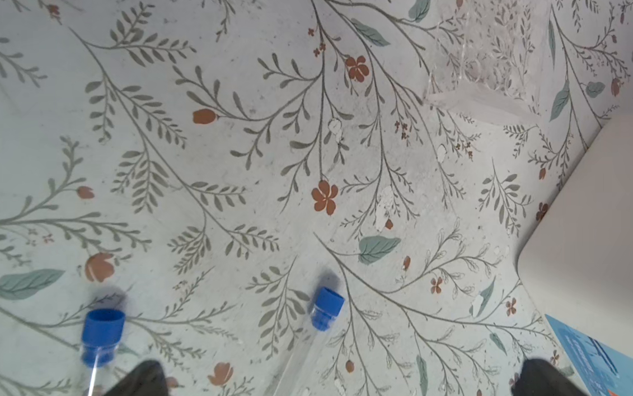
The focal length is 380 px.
1. Need to know if the spot at 298,217 is further from the camera than the spot at 450,125.
a. Yes
b. No
b
2. Compute the depth of the spot at 450,196 in camera coordinates.
a. 26.5 cm
b. 12.2 cm
a
3. The spot at 289,53: less than 30 cm from camera?
a. Yes
b. No
a
4. Say whether the spot at 10,175 sits closer to the lens than the spot at 360,101 does.
a. Yes
b. No
a
5. How far is the spot at 211,68 from me, looking through this camera?
a. 19.1 cm
b. 33.1 cm
a
6. Could you tell me how far apart the spot at 450,196 and the spot at 289,53 really are?
a. 6.1 cm
b. 9.5 cm
c. 4.0 cm
d. 14.7 cm
d
